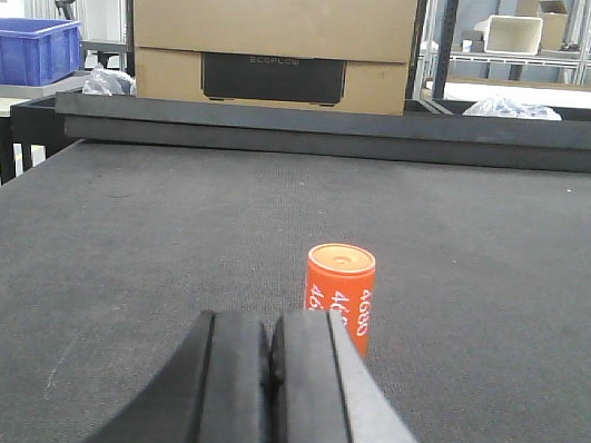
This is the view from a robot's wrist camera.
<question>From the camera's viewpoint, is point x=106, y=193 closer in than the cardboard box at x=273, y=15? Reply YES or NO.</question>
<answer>YES</answer>
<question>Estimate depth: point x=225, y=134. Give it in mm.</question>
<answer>924 mm</answer>
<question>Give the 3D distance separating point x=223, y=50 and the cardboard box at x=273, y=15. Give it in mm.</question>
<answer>99 mm</answer>
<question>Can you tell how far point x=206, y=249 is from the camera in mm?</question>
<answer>561 mm</answer>
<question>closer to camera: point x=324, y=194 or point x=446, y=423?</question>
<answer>Point x=446, y=423</answer>
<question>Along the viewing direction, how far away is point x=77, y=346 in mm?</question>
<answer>394 mm</answer>
